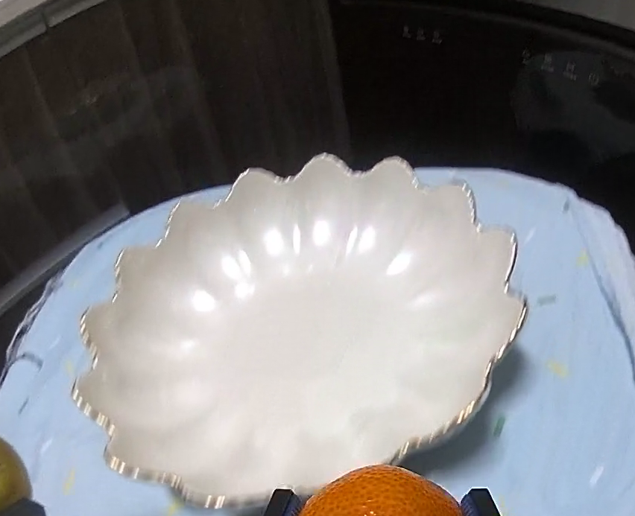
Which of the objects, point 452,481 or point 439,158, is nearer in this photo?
point 452,481

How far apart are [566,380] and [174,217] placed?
314 mm

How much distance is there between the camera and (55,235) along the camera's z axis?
0.633 metres

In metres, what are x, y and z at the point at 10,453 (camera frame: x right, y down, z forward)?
(-0.119, 0.062, 0.132)

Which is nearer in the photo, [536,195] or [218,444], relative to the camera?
[218,444]

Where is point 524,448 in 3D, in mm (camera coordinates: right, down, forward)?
(115, 103, 220)

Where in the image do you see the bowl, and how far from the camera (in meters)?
[299, 340], 0.313 meters

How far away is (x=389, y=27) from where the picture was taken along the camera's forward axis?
58.7cm

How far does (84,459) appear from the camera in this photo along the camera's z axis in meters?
0.280

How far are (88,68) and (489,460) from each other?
662 millimetres

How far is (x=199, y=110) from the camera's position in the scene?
0.685 m

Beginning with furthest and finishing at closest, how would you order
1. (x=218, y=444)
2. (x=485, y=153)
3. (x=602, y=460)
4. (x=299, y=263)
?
(x=485, y=153) > (x=299, y=263) > (x=218, y=444) > (x=602, y=460)

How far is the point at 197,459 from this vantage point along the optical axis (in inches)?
9.58

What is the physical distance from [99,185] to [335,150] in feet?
1.423

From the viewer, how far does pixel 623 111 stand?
359mm

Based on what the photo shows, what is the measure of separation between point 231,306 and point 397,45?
449mm

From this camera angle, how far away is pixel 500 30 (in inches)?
17.29

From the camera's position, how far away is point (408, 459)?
0.767 ft
